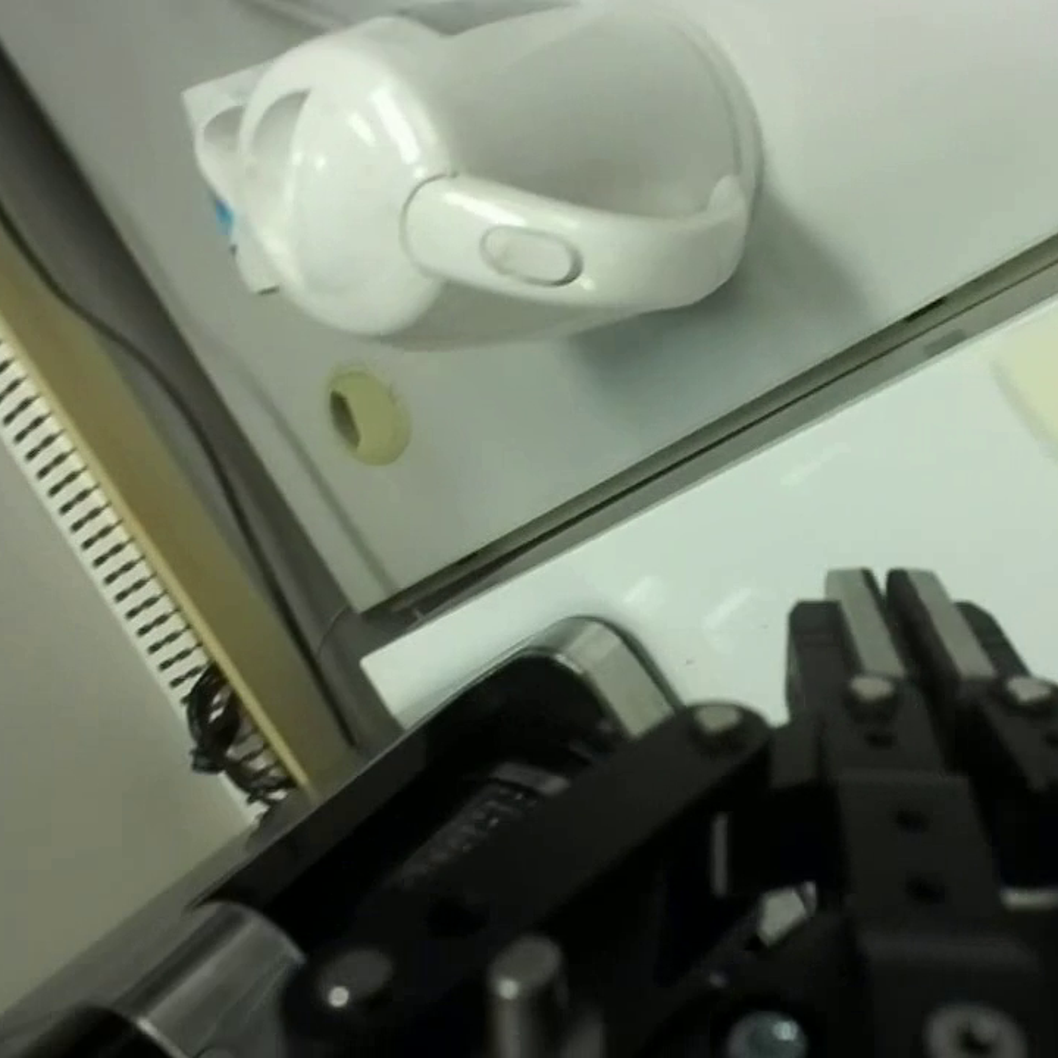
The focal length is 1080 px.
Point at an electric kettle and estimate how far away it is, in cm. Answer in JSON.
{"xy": [589, 132], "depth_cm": 47.1}
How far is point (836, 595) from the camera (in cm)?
16.2
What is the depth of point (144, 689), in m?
0.656
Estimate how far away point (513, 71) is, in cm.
44.7
